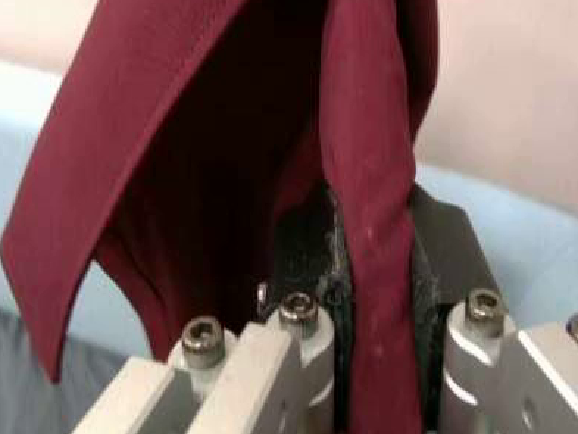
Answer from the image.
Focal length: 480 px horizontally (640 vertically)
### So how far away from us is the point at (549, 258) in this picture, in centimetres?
61.5 centimetres.

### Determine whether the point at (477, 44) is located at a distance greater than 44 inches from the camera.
No.

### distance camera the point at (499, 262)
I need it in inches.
24.6 inches.

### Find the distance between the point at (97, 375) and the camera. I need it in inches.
36.1 inches.

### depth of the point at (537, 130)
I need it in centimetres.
64.6 centimetres.

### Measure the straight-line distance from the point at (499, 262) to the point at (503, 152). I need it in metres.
0.130 metres.

